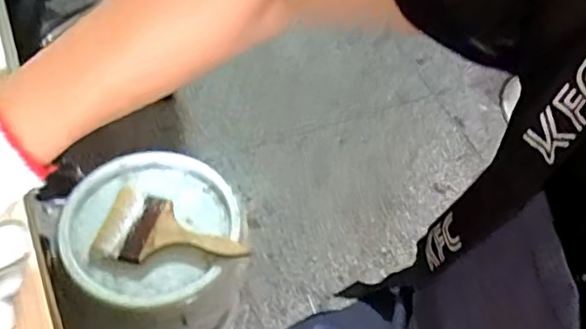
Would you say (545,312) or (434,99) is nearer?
(545,312)

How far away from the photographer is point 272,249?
51.31 inches

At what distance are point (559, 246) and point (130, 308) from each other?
612 mm

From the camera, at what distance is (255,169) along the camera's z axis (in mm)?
1404

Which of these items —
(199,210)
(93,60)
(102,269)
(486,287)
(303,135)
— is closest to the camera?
(486,287)

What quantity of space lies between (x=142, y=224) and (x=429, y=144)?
98.5 centimetres

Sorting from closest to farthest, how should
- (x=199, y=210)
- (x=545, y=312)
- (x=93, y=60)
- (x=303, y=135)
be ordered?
1. (x=545, y=312)
2. (x=93, y=60)
3. (x=199, y=210)
4. (x=303, y=135)

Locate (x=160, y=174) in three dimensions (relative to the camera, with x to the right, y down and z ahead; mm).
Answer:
(-197, 15, 857)

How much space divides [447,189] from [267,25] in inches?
48.92

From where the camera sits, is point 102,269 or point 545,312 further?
point 102,269

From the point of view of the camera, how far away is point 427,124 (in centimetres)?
160.2

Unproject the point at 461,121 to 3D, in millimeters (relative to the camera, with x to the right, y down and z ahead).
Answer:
(486, -124, 1628)

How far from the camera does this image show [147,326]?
2.432 feet

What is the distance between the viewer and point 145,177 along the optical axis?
0.851 meters

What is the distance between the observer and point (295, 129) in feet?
5.066

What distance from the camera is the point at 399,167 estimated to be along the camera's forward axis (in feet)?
4.969

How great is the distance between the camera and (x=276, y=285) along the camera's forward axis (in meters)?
1.264

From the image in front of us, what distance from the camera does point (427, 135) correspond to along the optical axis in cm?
158.2

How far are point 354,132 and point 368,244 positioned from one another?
0.334 meters

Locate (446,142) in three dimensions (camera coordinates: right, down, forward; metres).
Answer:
(0.430, -0.061, 1.586)

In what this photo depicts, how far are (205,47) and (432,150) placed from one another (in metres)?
1.290

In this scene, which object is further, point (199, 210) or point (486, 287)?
point (199, 210)

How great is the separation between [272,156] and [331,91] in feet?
0.945
